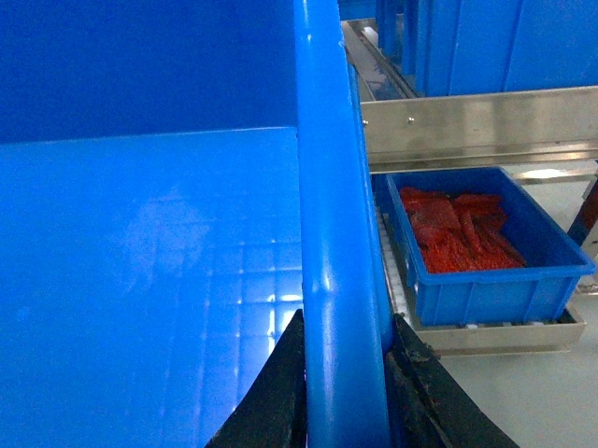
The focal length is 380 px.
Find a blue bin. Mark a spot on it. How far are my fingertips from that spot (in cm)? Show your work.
Where the fingertips would meet: pixel (338, 317), depth ≈ 10.1 cm
Blue bin: pixel (533, 293), depth ≈ 84.1 cm
Forward = object depth − fingertip depth = 84.1 − 10.1 = 74.0 cm
Right of the fingertips ≈ 50.5 cm
Down from the fingertips ≈ 11.4 cm
Distance = √(forward² + right² + down²) = √(74.0² + 50.5² + 11.4²) = 90.3 cm
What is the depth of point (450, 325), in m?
0.921
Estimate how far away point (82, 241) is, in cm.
27.1
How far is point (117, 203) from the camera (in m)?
0.281
